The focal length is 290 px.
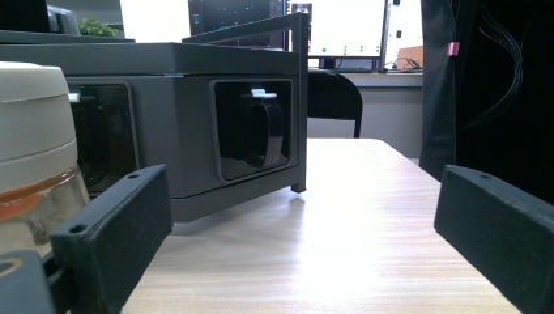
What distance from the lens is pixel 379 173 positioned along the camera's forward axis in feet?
1.193

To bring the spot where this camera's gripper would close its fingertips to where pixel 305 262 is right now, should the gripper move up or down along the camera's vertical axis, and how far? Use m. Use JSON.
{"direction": "down", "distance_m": 0.063}

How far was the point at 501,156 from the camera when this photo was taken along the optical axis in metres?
1.197

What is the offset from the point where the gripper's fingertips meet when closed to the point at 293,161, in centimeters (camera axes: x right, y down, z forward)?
(0.7, -0.3, 15.5)

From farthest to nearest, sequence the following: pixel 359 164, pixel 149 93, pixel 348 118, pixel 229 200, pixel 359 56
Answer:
1. pixel 359 56
2. pixel 348 118
3. pixel 359 164
4. pixel 229 200
5. pixel 149 93

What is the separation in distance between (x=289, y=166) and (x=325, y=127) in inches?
48.62

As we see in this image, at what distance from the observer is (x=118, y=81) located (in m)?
0.185

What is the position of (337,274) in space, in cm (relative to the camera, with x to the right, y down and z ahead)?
(3.8, 7.2, 17.6)

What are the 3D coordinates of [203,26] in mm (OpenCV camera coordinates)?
(-476, -852, 1855)

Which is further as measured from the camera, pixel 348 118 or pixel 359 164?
pixel 348 118

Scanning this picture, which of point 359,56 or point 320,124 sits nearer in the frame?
point 320,124

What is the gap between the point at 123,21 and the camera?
152.76 inches

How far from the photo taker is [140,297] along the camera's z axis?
0.156 meters

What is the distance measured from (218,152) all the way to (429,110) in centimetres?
132.2

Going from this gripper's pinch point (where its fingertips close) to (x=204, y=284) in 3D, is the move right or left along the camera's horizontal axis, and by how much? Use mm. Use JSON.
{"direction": "left", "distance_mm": 51}

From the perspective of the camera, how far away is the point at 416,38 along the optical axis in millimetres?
3644

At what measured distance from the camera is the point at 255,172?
0.236 metres

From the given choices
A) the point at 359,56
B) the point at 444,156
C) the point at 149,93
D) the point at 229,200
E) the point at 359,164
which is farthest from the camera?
the point at 359,56

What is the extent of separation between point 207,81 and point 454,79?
4.354ft

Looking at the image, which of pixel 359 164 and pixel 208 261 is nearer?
pixel 208 261

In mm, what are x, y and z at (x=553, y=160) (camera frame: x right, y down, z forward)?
(1051, 11, 1075)

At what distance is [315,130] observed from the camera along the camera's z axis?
1490 mm

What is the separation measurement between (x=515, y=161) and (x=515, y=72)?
36.0cm

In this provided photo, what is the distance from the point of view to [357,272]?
0.177m

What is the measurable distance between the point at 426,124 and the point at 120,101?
137.2 centimetres

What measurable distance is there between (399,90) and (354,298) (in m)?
1.629

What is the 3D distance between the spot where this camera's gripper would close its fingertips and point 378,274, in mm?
107
